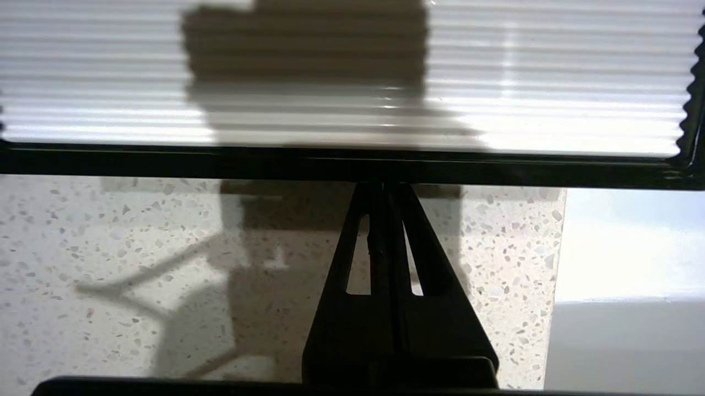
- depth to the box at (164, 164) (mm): 107
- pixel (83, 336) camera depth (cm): 19.3
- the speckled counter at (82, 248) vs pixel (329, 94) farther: speckled counter at (82, 248)
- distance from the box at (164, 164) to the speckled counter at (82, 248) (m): 0.119
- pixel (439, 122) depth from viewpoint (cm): 10.8
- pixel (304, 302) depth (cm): 18.9
